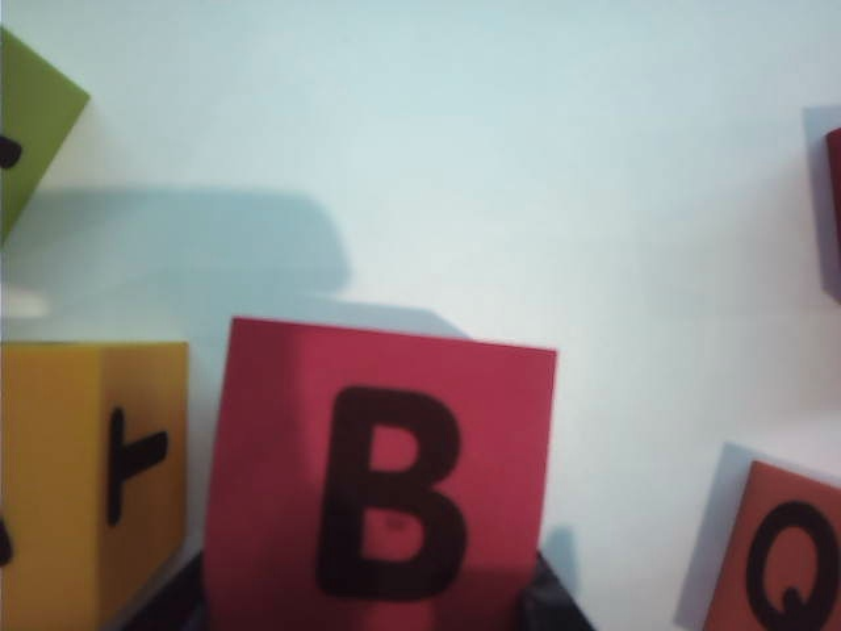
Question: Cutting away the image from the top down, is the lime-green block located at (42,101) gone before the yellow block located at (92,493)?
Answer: Yes

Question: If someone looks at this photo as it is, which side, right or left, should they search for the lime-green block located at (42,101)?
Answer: Left

